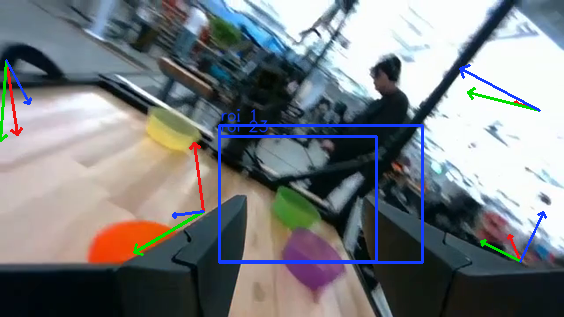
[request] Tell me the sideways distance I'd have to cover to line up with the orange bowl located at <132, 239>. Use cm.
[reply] 17.0cm left to line up with the orange bowl located at <132, 239>.
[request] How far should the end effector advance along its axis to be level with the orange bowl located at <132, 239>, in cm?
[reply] 15.5cm.
